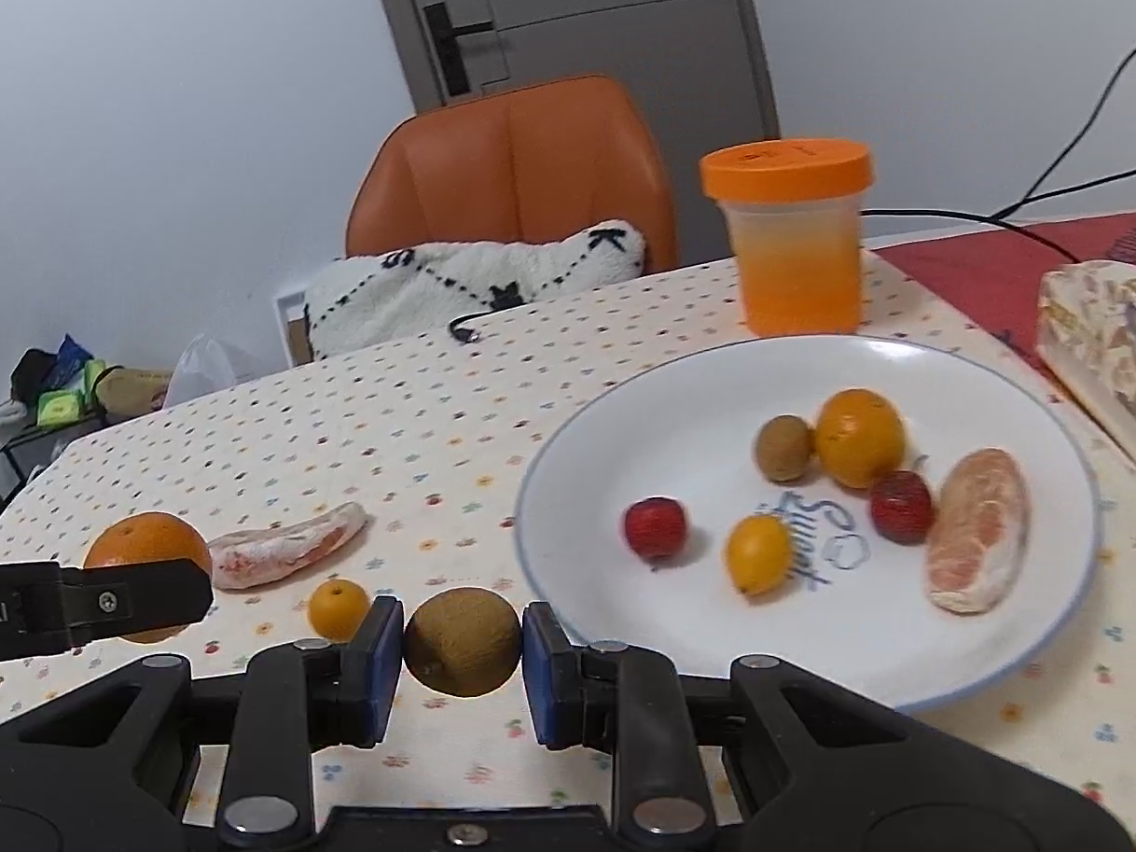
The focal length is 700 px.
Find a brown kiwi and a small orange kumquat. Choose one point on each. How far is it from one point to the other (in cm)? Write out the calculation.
Brown kiwi: at (464, 639), depth ≈ 12.1 cm
Small orange kumquat: at (338, 607), depth ≈ 25.2 cm
Offset across the image ≈ 5.4 cm
Depth offset = 25.2 - 12.1 = 13.1 cm
Total distance = √(offset across the image² + depth offset²) = √(5.4² + 13.1²) = 14.2 cm
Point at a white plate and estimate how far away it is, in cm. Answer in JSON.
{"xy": [597, 427], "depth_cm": 28.2}
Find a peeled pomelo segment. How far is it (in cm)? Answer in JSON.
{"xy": [979, 530], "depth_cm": 17.5}
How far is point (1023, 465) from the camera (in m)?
0.190
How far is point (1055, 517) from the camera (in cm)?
16.3
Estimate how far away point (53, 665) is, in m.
0.293
